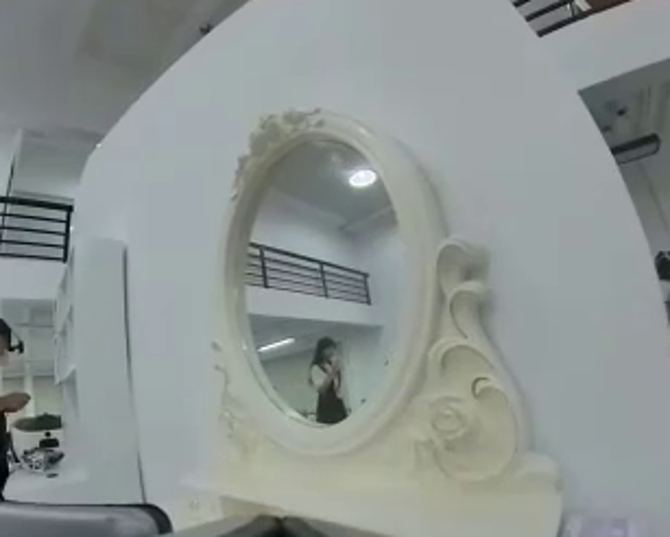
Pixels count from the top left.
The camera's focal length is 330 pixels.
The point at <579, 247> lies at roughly 0.383 m from the camera.
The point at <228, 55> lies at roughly 1.052 m from the camera.
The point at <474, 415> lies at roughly 0.377 m from the camera.
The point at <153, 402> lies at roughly 1.050 m from the camera.
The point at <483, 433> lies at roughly 0.366 m from the camera.
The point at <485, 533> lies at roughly 0.245 m from the camera.
